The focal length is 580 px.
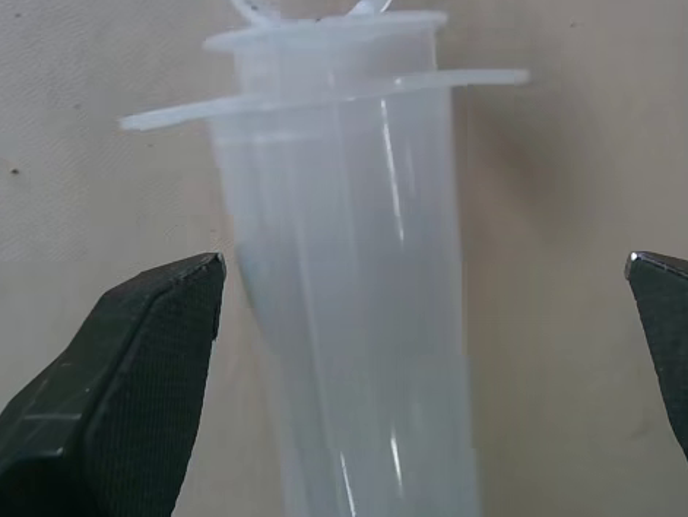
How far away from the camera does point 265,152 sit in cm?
8.6

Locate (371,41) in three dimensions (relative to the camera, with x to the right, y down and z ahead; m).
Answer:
(0.004, -0.031, 0.081)

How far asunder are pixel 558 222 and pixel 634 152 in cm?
2.1

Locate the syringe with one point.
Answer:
(345,311)

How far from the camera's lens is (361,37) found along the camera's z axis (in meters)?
0.080

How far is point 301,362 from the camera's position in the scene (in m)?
0.093

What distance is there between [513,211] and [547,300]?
18mm

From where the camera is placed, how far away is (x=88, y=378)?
0.064 meters

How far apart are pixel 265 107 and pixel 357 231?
0.073 ft

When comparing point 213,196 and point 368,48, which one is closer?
point 368,48

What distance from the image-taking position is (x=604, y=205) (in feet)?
0.354

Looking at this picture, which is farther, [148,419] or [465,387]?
[465,387]

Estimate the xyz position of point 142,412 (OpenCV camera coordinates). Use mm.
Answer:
(-23, 18, 68)

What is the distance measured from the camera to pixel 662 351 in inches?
3.37

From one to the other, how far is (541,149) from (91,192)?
0.278 feet

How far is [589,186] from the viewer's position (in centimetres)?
10.8

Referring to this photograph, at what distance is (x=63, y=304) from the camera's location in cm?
11.4
